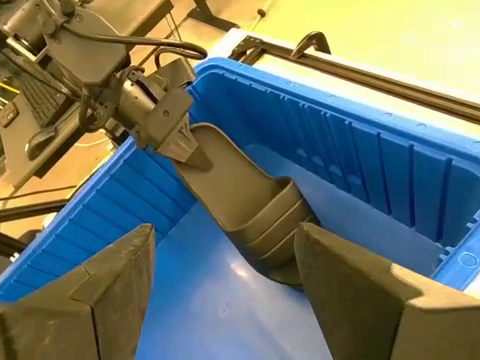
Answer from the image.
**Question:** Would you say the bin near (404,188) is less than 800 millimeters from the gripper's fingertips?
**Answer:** yes

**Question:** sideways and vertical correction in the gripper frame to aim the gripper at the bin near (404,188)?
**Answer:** right: 223 millimeters / down: 82 millimeters

